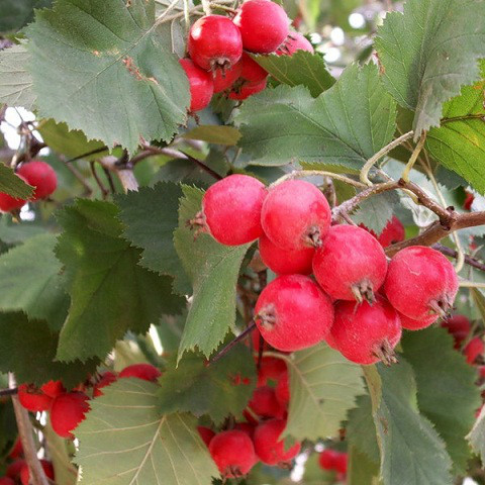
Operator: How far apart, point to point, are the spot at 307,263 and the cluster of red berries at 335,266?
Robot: 1.1 cm
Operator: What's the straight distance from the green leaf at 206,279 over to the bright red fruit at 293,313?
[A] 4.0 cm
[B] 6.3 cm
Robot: A
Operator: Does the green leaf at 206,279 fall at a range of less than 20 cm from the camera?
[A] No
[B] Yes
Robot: A
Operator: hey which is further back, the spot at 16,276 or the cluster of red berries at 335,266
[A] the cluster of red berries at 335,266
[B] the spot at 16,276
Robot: B
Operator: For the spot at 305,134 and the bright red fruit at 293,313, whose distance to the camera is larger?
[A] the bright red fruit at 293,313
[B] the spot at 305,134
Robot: B
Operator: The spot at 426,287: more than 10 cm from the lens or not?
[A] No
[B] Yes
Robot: B
